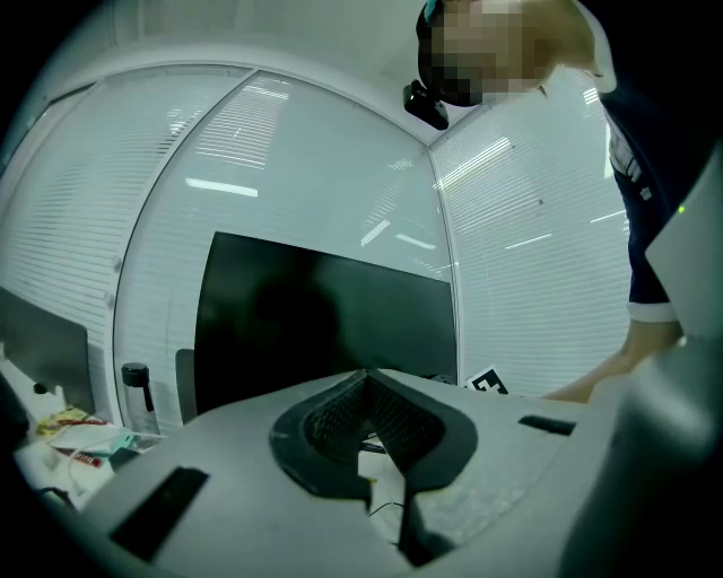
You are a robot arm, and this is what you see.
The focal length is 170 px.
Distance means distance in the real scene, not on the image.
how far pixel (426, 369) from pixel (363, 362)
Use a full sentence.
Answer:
Taking depth into account, pixel (426, 369) and pixel (363, 362) are 19.8 centimetres apart.
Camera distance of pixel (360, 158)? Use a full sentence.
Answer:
From the viewpoint of this photo, pixel (360, 158) is 68.2 centimetres away.
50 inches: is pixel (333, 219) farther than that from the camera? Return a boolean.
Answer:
false
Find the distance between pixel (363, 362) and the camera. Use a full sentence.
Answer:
Pixel (363, 362) lies at roughly 31.7 centimetres from the camera.
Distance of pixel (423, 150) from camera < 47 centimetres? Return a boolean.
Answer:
false
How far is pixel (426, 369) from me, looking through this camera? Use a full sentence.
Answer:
Along the camera's viewing axis, pixel (426, 369) is 40.4 centimetres out.
